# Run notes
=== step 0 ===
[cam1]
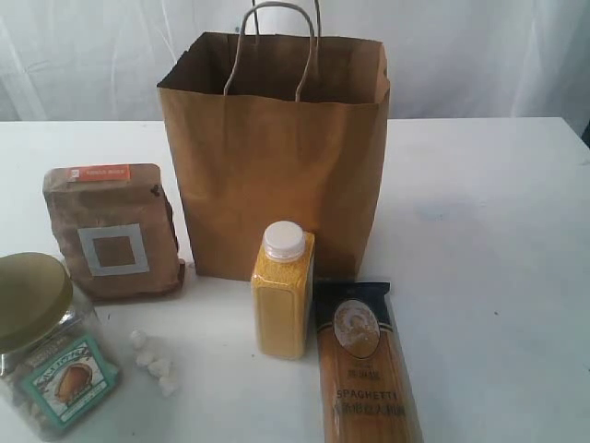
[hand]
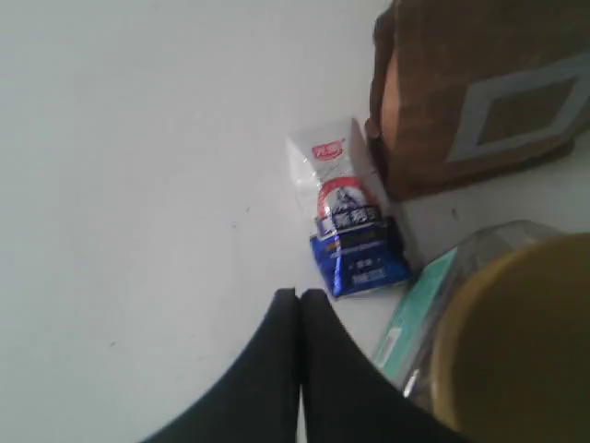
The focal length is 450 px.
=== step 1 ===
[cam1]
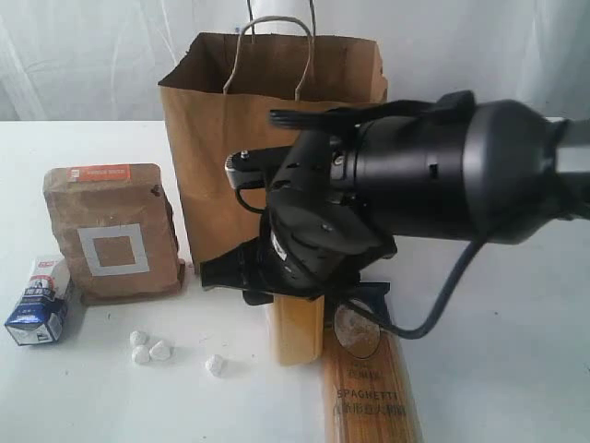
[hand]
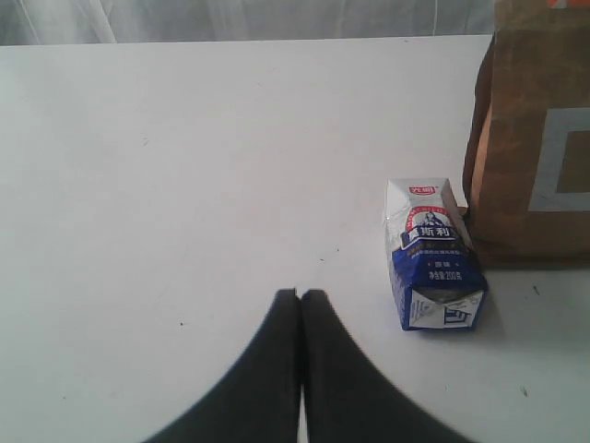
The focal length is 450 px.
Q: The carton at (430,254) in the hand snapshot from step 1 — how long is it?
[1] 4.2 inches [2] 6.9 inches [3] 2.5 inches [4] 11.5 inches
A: [1] 4.2 inches
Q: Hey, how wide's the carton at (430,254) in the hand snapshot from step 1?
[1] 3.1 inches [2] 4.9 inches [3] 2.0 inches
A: [3] 2.0 inches
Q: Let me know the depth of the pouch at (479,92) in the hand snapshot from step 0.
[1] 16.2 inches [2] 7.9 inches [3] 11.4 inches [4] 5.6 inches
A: [2] 7.9 inches
